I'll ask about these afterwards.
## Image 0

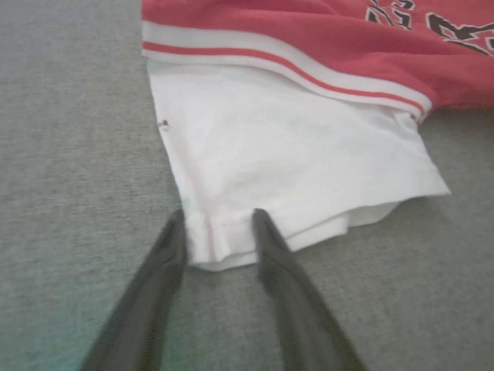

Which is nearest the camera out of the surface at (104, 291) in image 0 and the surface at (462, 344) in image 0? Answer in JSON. {"value": "surface at (104, 291) in image 0"}
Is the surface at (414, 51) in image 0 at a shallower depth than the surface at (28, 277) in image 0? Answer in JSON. {"value": false}
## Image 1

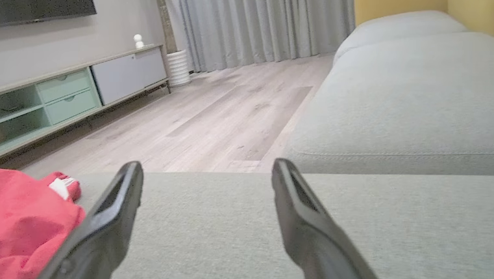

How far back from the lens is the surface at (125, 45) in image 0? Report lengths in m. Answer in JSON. {"value_m": 0.138}
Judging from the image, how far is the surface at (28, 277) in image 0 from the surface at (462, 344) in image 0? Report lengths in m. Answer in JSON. {"value_m": 0.162}
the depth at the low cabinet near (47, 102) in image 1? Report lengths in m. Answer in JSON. {"value_m": 1.943}
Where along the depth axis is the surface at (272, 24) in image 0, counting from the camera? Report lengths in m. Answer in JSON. {"value_m": 0.147}
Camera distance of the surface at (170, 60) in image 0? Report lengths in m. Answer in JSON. {"value_m": 0.143}
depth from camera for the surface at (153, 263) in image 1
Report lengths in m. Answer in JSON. {"value_m": 0.307}
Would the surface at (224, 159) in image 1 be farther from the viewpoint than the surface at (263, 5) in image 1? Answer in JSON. {"value": false}
